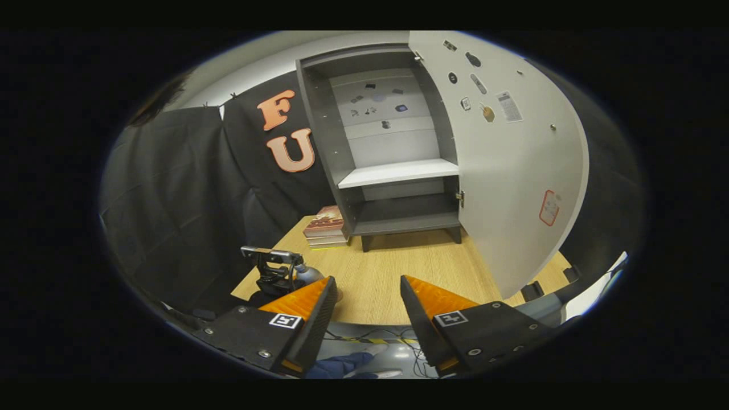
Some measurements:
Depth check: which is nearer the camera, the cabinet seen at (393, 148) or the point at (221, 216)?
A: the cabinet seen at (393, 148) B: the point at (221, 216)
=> A: the cabinet seen at (393, 148)
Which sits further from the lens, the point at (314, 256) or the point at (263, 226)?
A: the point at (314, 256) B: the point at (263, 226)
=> B: the point at (263, 226)
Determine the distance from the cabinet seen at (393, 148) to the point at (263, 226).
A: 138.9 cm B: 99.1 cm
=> B: 99.1 cm
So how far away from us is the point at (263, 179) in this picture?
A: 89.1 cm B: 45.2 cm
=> A: 89.1 cm
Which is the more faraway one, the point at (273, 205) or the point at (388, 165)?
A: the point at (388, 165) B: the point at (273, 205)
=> B: the point at (273, 205)
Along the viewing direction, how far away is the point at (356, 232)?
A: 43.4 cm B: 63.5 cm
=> B: 63.5 cm
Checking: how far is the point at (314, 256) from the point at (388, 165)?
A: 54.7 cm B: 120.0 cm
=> A: 54.7 cm
